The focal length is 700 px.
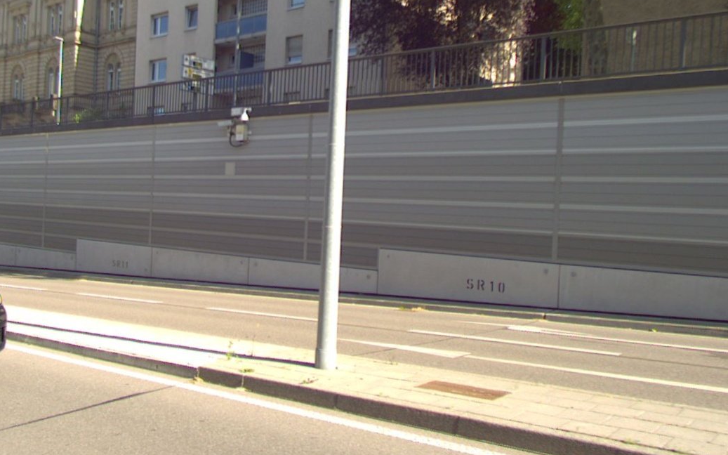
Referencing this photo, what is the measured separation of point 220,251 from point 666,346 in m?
11.7

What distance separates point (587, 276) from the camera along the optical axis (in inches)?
530

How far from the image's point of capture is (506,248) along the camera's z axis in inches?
565

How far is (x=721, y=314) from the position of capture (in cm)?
1233

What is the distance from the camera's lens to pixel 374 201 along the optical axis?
52.7 ft

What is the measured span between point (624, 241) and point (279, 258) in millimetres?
8039

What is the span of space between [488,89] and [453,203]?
2.37 metres

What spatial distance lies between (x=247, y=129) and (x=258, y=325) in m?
8.39

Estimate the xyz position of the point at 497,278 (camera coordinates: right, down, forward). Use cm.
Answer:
(259, 97, 1440)

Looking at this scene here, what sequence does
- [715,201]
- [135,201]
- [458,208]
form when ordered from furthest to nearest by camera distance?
[135,201]
[458,208]
[715,201]

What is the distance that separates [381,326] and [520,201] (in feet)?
14.5

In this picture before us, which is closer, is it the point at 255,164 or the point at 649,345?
the point at 649,345

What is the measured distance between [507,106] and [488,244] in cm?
269

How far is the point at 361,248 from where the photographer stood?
16248mm

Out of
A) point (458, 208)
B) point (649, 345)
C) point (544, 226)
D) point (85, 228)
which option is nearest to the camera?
point (649, 345)

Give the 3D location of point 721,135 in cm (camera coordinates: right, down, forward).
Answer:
(577, -147, 1236)

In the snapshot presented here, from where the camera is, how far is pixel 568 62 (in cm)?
5777

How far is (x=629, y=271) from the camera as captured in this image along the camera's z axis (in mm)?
13060

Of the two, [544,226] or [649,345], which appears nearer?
[649,345]

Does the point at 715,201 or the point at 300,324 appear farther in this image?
the point at 715,201

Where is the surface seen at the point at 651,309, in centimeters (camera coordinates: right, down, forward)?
(486, 136, 1288)

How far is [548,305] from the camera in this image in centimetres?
1384

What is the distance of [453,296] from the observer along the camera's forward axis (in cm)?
1491
